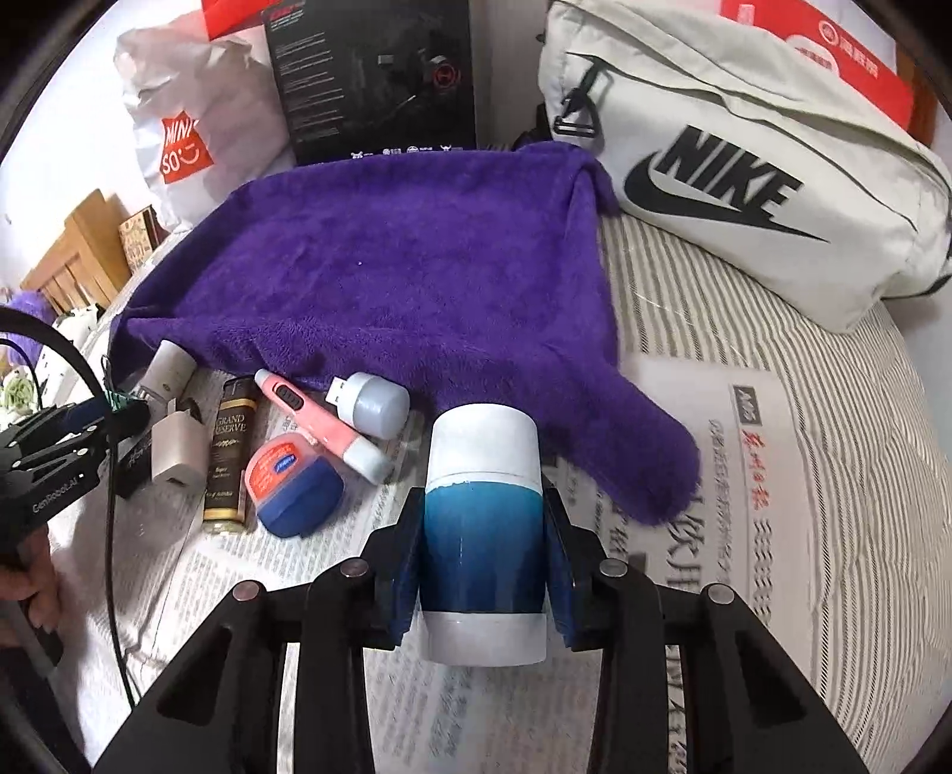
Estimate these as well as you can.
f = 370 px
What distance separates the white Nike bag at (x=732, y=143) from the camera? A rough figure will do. 5 in
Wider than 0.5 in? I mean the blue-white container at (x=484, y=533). yes
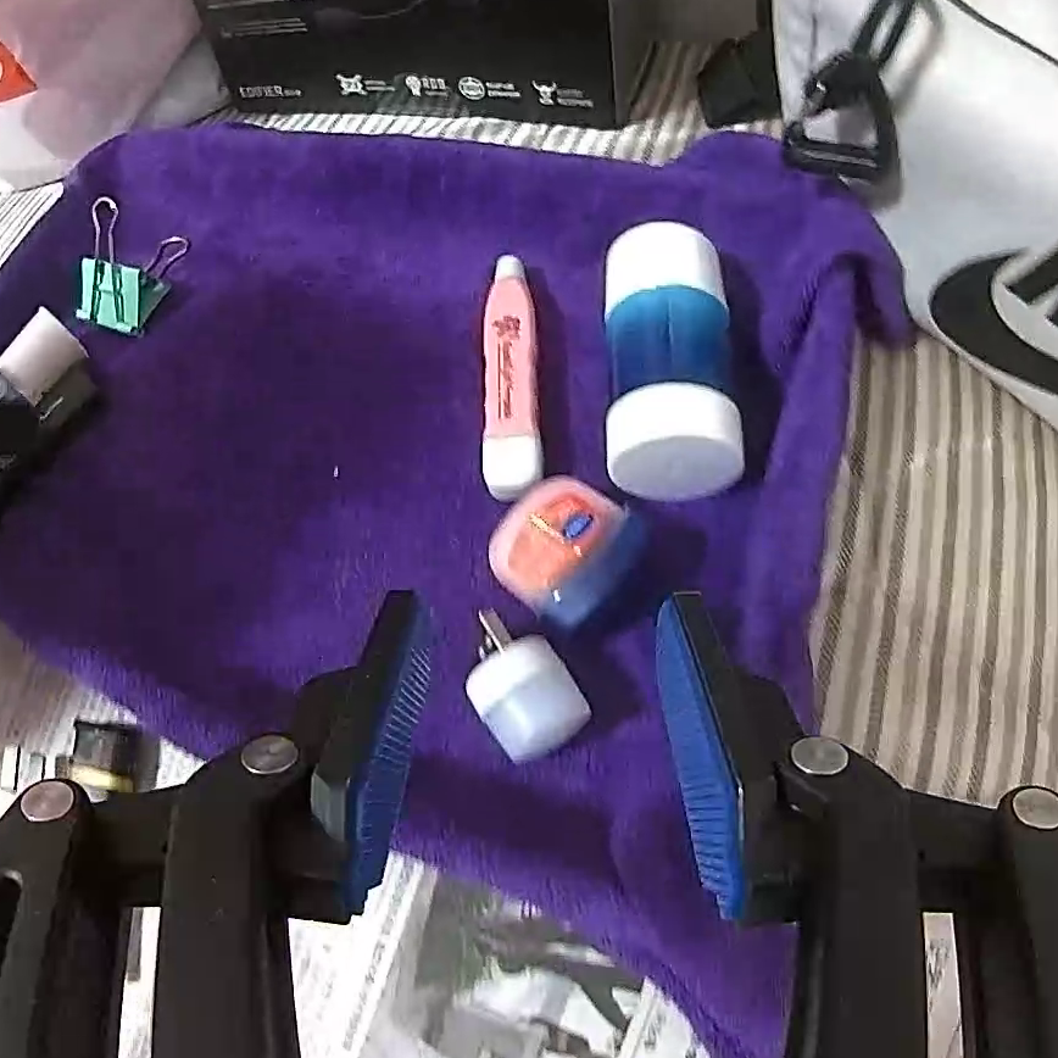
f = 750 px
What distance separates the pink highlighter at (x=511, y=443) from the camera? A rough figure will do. 8 in
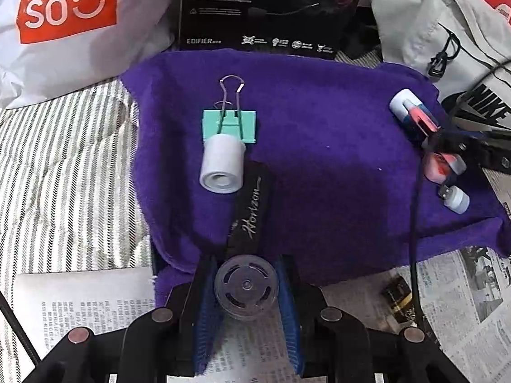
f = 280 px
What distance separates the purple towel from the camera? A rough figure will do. 9 in
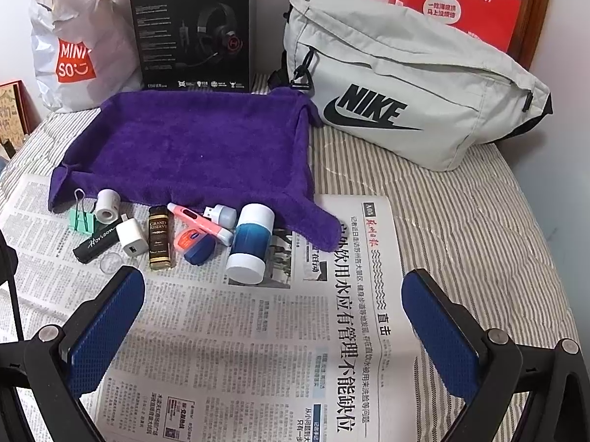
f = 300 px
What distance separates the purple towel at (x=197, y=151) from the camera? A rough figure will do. 16 in
